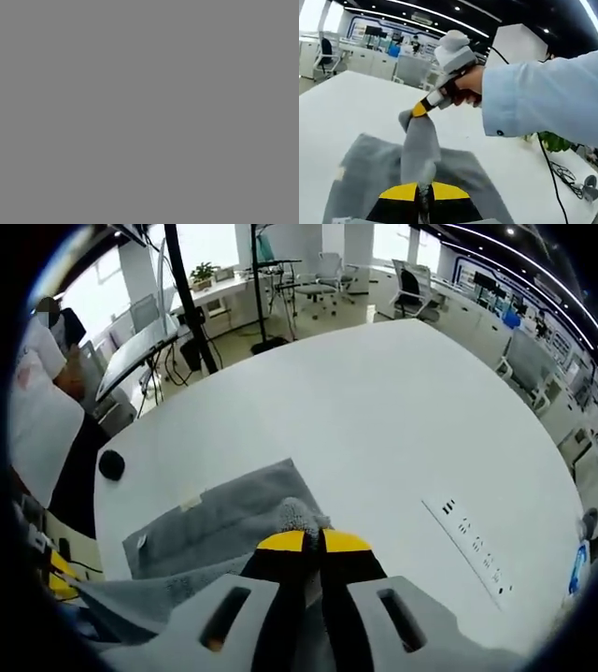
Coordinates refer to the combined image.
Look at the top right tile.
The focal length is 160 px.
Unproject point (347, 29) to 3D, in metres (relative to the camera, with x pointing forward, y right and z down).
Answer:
(4.879, -4.092, -3.513)

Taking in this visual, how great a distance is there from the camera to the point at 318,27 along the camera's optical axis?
3.538 meters

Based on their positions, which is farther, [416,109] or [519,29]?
[519,29]

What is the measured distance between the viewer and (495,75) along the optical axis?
225 millimetres

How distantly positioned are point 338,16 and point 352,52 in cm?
454.6

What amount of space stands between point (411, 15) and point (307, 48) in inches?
167.49

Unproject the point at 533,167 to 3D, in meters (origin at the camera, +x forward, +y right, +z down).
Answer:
(0.615, 0.400, 0.250)

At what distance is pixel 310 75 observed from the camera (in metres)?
2.085

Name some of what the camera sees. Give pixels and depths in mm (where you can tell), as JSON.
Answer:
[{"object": "grey towel", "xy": [365, 179], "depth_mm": 253}, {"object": "light blue sleeve", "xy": [569, 106]}, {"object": "taut strip", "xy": [418, 146]}]

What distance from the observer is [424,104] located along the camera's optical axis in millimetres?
326

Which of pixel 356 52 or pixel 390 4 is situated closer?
pixel 356 52

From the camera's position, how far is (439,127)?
0.642 meters

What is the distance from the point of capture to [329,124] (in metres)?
0.344

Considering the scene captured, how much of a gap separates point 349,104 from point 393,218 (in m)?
0.560

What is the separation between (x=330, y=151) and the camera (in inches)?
10.56

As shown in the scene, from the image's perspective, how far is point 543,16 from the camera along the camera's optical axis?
2.554 meters

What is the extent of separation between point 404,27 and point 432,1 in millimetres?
1632

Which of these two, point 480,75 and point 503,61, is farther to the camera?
point 503,61
